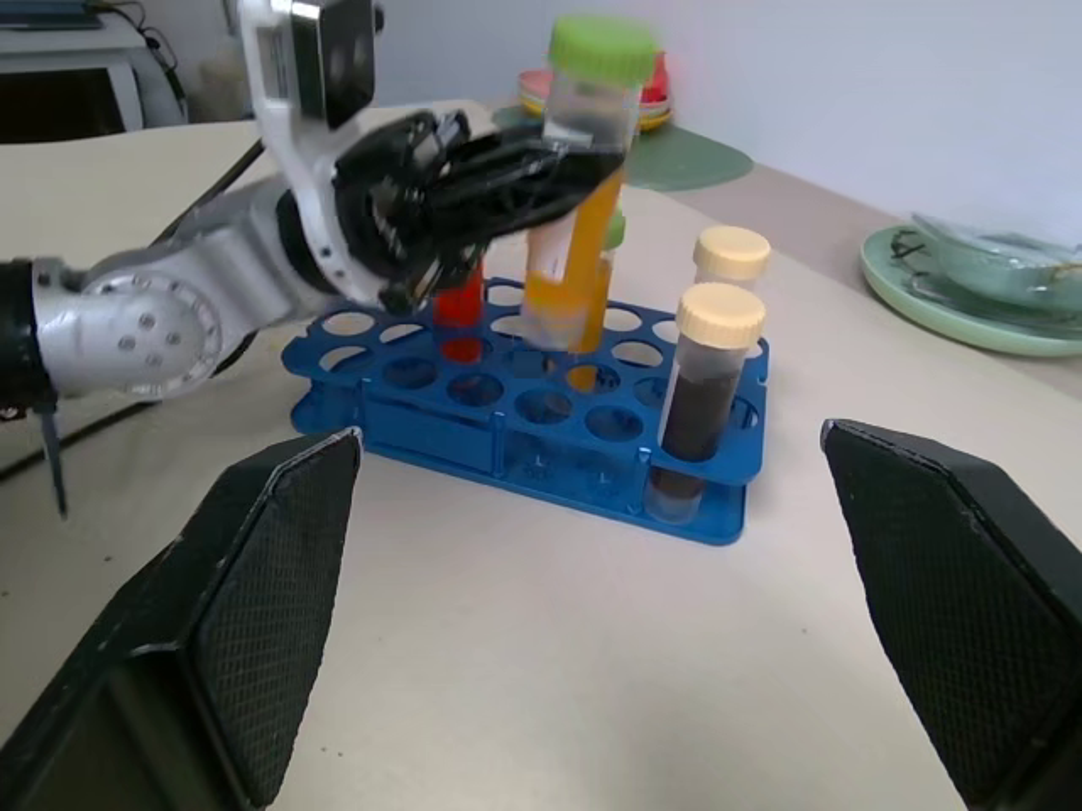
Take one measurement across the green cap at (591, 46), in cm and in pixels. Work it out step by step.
True size ≈ 3.7 cm
Opposite edges: (551, 39), (654, 57)
Size in pixels = √((654 − 551)² + (57 − 39)²) = 105 px
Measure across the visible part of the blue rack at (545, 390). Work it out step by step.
True size ≈ 24.2 cm
Opposite edges: (310, 327), (763, 449)
Size in pixels = √((763 − 310)² + (449 − 327)²) = 469 px
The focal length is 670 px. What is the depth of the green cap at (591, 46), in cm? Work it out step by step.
Distance = focal length × true size ÷ size in pixels = 670 × 3.7 ÷ 105 = 23.6 cm
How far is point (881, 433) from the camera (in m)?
0.091
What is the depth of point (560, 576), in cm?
29.6
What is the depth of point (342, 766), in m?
0.228
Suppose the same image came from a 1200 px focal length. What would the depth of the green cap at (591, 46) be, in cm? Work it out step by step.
Distance = focal length × true size ÷ size in pixels = 1200 × 3.7 ÷ 105 = 42.3 cm
